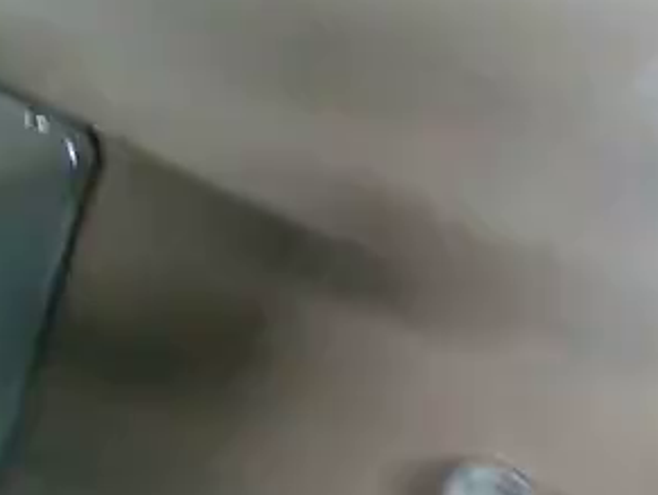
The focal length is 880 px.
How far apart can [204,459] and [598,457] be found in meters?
0.148

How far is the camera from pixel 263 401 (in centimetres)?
32.9

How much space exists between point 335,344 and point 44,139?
11.8 cm

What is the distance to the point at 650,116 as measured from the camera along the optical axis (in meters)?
0.276

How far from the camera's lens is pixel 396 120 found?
0.296 metres

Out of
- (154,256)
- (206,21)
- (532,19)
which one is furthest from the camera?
(154,256)

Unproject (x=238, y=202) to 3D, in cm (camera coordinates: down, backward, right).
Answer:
(-1.5, -31.5, -3.0)

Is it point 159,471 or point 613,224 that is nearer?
point 613,224

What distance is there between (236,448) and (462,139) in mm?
144

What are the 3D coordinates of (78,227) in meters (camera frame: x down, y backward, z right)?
(-0.007, -0.328, -0.087)

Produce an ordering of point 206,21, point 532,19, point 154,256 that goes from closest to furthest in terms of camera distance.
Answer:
point 532,19, point 206,21, point 154,256

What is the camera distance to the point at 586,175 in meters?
0.284

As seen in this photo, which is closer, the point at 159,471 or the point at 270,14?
the point at 270,14

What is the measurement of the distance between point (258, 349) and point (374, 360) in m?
0.043

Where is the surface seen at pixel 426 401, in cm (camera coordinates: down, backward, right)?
(5.6, -31.4, 3.5)

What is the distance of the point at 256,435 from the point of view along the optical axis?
332 mm

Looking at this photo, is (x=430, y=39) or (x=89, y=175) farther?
(x=89, y=175)

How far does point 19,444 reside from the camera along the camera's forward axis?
35.6cm

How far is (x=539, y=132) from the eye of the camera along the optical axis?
285mm

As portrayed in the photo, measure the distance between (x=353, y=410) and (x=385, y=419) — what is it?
0.012m

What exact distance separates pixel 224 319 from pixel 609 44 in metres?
0.164

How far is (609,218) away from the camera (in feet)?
0.937

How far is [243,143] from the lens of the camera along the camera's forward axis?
31.0 centimetres
